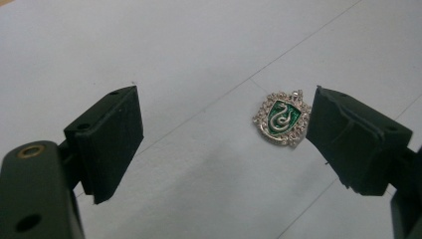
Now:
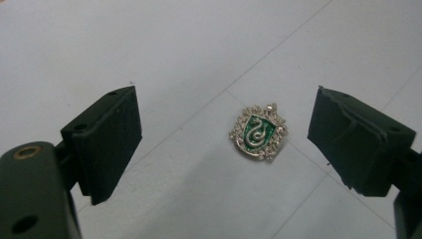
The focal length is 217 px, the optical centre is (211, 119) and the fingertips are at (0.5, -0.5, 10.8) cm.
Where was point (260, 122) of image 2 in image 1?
[285, 107]
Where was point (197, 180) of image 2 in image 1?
[218, 160]
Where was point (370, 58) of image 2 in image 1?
[397, 57]
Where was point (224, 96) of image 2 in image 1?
[248, 83]
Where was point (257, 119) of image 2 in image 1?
[282, 104]
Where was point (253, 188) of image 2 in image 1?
[275, 172]
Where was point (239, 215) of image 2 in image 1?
[260, 197]
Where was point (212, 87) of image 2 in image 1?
[236, 74]
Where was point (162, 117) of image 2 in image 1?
[186, 99]
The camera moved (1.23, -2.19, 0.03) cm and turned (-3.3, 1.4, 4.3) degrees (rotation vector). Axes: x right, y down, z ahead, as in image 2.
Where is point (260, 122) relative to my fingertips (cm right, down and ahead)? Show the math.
Match in image 1: (285, 107)
Lens distortion: small
Corrected for the turn = (285, 107) rotated by (3.3, -1.4, -4.3) degrees = (278, 89)
Disparity in y = 89 - 122 = -33 px
Pixels from centre = 89 - 119 = -30 px
Depth = (focal length * move down - pixels from centre * move ahead) / disparity = (217 * (-2.19) - (-30) * 0.03) / (-33) = (-475.23 - (-0.9)) / (-33) = -474.33 / (-33) = 14.4 cm
Right of the camera = (x - centre x) * depth / focal length = (260 - 211) * 14.4 / 217 = 3.3 cm
Down from the camera = (y - centre y) * depth / focal length = (122 - 119) * 14.4 / 217 = 0.2 cm
Offset = (right, down, depth) - fingertips = (3.3, 0.2, 14.4) - (0.5, -0.5, 10.8) = (2.8, 0.7, 3.6) cm
Is that point where the fingertips would close? no
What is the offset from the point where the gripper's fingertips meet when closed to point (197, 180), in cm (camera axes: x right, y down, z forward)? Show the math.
Match in image 1: (218, 160)
Lens distortion: small
Corrected for the turn = (218, 160) rotated by (3.3, -1.4, -4.3) degrees = (215, 147)
Disparity in y = 147 - 180 = -33 px
Pixels from centre = 147 - 119 = 28 px
Depth = (focal length * move down - pixels from centre * move ahead) / disparity = (217 * (-2.19) - 28 * 0.03) / (-33) = (-475.23 - 0.84) / (-33) = -476.07 / (-33) = 14.4 cm
Right of the camera = (x - centre x) * depth / focal length = (197 - 211) * 14.4 / 217 = -0.9 cm
Down from the camera = (y - centre y) * depth / focal length = (180 - 119) * 14.4 / 217 = 4.0 cm
Offset = (right, down, depth) - fingertips = (-0.9, 4.0, 14.4) - (0.5, -0.5, 10.8) = (-1.4, 4.5, 3.6) cm
Is that point where the fingertips would close? no
